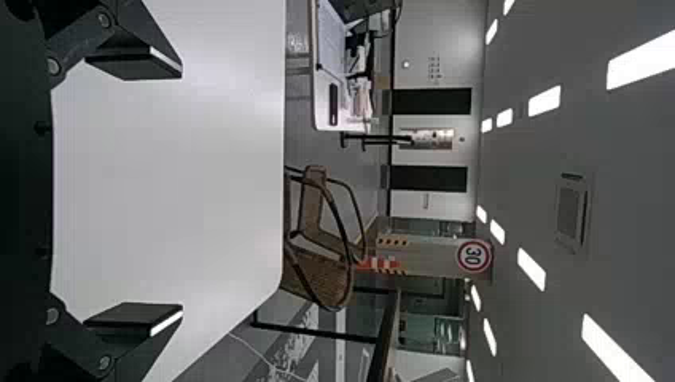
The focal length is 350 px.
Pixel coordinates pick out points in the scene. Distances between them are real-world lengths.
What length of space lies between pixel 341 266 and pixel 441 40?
9.275 m

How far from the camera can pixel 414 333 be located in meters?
9.651

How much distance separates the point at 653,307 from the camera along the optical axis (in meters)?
2.484

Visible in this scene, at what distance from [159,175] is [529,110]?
20.032 ft

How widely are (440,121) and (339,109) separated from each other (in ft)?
28.757

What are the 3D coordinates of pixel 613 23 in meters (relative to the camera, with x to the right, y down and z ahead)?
(2.501, -1.540, 3.170)

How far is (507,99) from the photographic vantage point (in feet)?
22.363

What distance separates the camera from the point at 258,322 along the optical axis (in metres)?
2.445

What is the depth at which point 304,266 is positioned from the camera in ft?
5.352

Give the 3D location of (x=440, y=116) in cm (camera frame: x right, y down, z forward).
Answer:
(270.6, -202.1, 961.7)

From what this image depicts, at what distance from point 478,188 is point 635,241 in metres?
6.990

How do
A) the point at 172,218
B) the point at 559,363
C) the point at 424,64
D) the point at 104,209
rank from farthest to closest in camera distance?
1. the point at 424,64
2. the point at 559,363
3. the point at 172,218
4. the point at 104,209

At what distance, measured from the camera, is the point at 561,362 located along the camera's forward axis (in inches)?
154.22

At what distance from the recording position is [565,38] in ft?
13.746

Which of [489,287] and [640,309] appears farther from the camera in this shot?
[489,287]

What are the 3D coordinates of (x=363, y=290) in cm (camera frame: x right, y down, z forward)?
(12.5, 60.7, 207.5)

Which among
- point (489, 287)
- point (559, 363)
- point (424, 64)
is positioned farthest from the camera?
point (424, 64)

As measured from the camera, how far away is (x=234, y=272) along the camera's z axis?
0.483 metres

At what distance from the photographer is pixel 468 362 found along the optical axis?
358.48 inches

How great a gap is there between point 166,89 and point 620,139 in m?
3.703

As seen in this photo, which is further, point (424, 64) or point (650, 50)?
point (424, 64)

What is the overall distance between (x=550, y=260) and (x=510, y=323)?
206.2cm

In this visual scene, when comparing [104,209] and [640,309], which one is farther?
[640,309]
